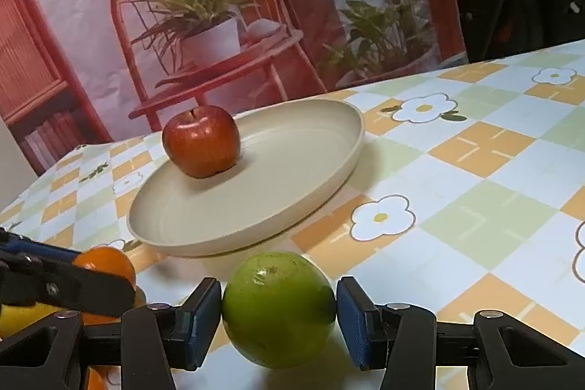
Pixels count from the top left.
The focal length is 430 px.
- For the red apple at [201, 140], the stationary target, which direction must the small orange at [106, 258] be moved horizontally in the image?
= right
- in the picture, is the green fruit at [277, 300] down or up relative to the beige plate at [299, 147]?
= down
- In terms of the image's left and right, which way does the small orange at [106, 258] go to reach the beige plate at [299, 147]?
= right
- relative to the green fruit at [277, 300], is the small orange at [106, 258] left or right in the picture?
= left
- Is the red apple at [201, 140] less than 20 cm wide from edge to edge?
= yes
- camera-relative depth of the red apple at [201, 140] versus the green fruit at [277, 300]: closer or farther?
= farther
